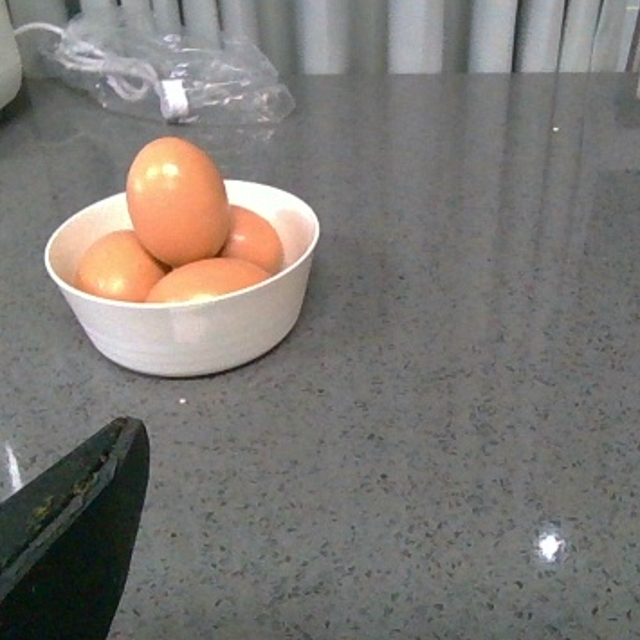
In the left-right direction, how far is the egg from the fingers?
0.090 meters to the left
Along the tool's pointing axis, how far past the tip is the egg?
0.201 meters
